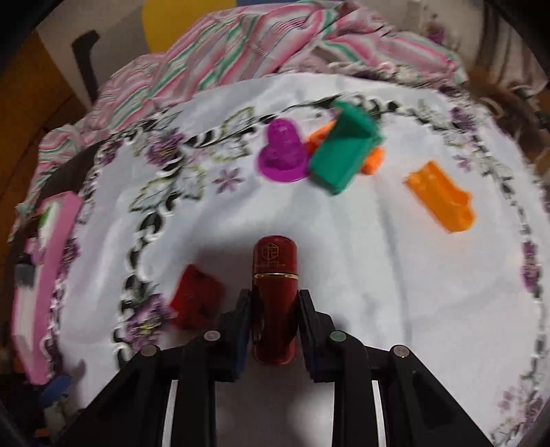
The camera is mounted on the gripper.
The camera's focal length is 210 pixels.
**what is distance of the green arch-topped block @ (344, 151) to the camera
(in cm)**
14.1 cm.

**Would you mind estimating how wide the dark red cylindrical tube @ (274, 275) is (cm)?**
2.2 cm.

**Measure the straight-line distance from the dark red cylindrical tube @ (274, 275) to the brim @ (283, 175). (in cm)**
10.5 cm.

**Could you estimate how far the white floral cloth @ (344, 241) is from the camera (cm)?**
14.9 cm.

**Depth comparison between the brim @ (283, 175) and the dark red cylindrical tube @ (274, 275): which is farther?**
The brim.

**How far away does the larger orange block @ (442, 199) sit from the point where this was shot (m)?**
0.129 m.

